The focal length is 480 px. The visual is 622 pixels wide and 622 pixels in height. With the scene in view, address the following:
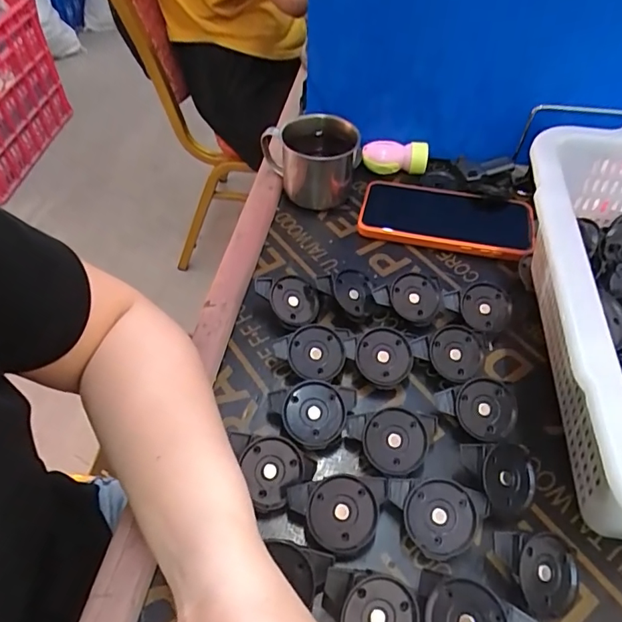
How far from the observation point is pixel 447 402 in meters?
0.339

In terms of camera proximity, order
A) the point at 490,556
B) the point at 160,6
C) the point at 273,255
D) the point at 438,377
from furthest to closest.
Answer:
1. the point at 160,6
2. the point at 273,255
3. the point at 438,377
4. the point at 490,556

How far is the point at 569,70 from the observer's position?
0.395 m

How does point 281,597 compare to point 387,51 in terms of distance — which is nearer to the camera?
point 281,597

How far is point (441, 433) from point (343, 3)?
0.315 m

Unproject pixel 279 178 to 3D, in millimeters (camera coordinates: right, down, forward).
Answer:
(-32, -135, 488)

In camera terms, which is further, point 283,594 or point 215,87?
point 215,87

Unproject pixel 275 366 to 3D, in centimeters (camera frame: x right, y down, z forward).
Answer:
(-2.7, 4.3, 36.7)

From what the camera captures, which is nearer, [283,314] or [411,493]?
[411,493]

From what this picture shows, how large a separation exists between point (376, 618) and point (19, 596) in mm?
178

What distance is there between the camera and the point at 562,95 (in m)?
0.445

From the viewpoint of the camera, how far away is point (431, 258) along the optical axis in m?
0.446

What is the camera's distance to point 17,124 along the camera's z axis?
1.526 metres

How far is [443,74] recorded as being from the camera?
409 mm

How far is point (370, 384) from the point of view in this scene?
1.155 feet

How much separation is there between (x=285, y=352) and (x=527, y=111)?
356 millimetres

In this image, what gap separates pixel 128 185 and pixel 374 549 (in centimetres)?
163.1

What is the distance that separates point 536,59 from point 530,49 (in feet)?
0.096

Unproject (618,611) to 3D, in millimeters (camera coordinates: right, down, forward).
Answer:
(176, 172, 273)

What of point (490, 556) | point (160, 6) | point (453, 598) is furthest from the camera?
point (160, 6)

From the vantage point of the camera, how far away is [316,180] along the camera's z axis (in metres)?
0.448

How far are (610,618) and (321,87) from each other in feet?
1.720

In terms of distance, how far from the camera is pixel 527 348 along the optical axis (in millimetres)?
385
